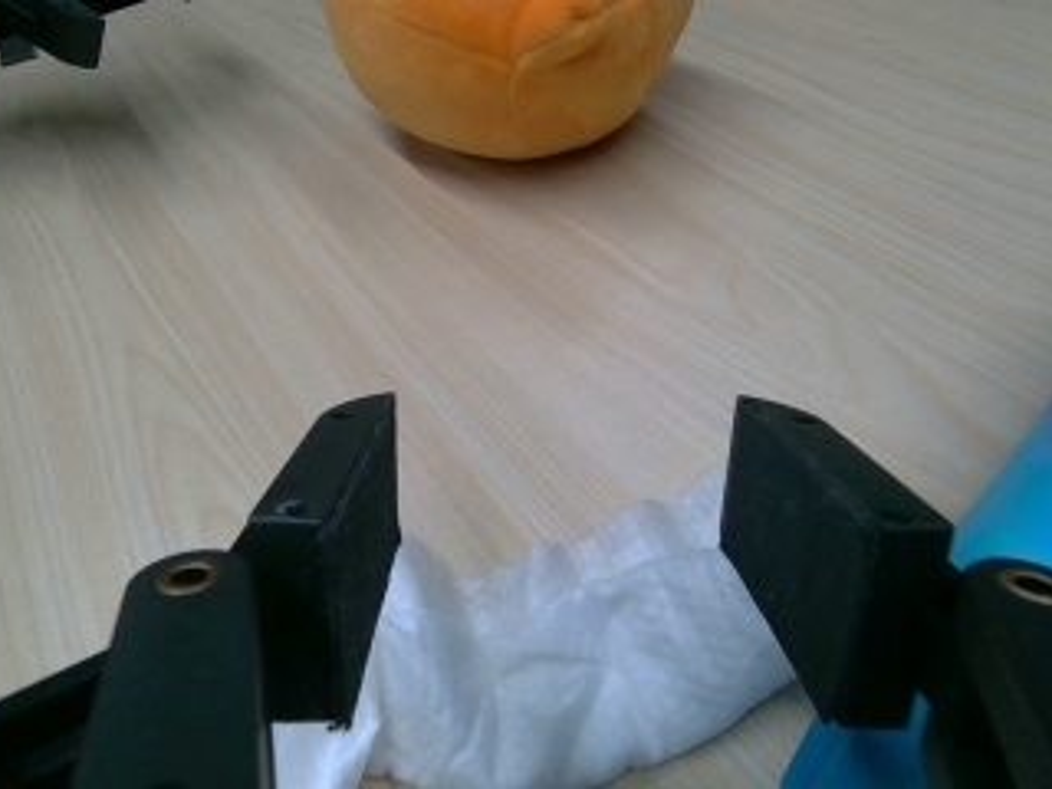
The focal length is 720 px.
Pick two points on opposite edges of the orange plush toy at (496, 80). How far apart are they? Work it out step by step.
True span ≈ 11.3 cm
Edge pixels: (353, 80), (655, 80)
Apparent span = 655 − 353 = 302 px
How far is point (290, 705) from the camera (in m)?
0.076
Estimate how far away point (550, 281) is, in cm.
24.7
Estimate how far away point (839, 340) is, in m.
0.213
